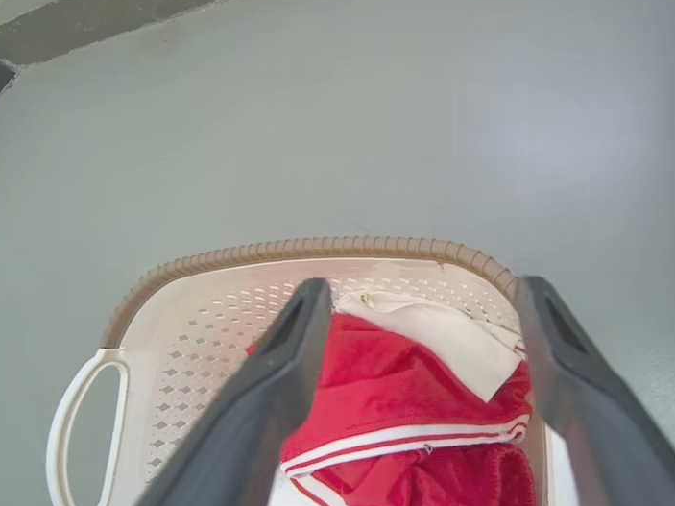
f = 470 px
Operator: What distance separates point (x=601, y=429) from the camera (inches)? Tell me briefly.
Robot: Approximately 2.6 inches.
Operator: How far away does point (x=577, y=418) sit from the point where this was shot (inches)? Answer in a sentence.
Robot: It's about 2.8 inches away.
Operator: Work out how far point (x=325, y=440) is from the camera's viewpoint. Report lengths in inches. Tell me briefly.
Robot: 10.0 inches.
